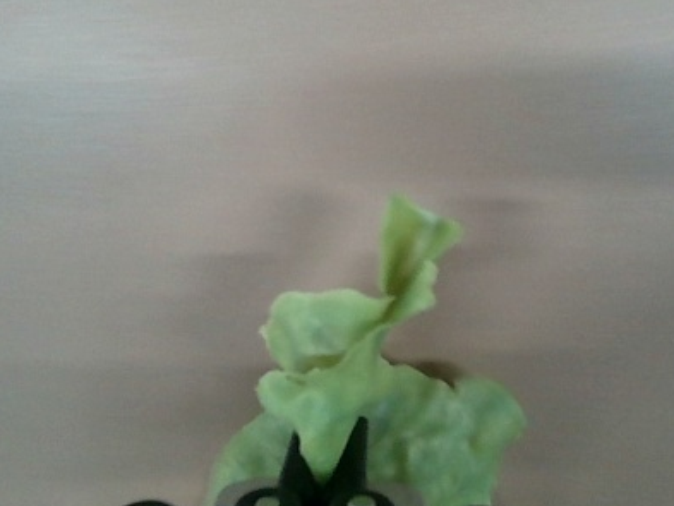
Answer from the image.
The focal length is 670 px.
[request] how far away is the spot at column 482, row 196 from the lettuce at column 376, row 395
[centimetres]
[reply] 5.9
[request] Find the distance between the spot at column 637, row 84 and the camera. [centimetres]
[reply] 16.6
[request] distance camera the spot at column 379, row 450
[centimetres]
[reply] 16.2
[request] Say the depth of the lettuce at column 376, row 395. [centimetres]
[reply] 16.0
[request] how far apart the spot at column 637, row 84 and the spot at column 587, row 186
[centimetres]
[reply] 2.9
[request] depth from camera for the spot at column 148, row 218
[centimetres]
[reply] 17.9
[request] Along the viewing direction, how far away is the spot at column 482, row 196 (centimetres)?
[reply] 17.4
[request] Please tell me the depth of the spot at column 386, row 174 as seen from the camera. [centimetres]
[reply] 17.4
